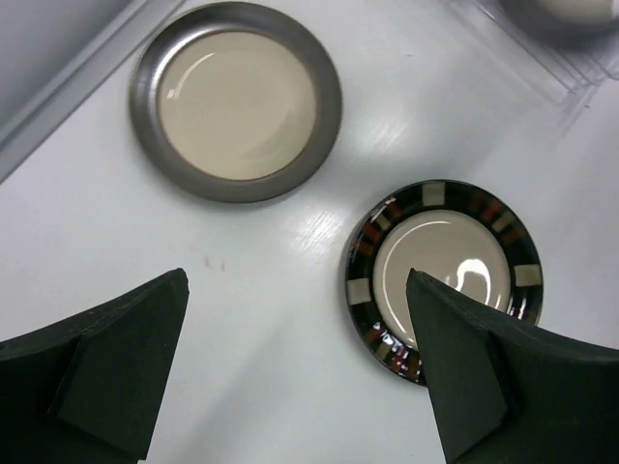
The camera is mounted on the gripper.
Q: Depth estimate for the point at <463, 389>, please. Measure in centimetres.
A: 9.6 centimetres
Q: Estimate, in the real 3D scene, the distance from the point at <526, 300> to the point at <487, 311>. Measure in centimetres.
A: 37.5 centimetres
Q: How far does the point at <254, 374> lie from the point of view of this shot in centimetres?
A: 39.4 centimetres
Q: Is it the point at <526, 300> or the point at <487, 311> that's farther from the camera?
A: the point at <526, 300>
